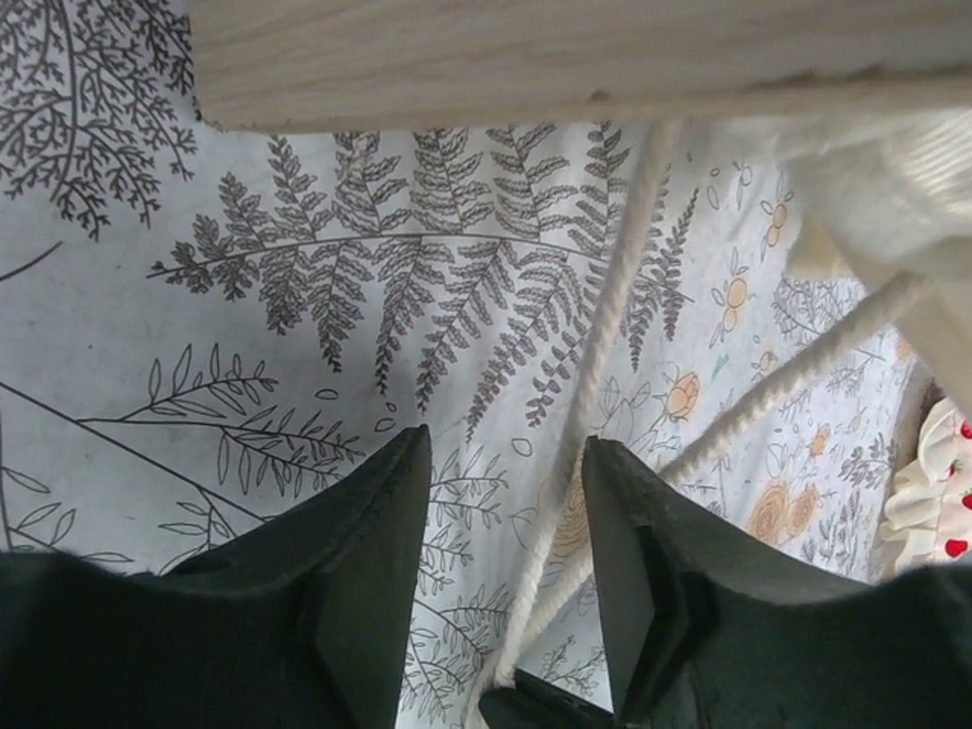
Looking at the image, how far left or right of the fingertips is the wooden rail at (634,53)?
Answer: 0.012 m right
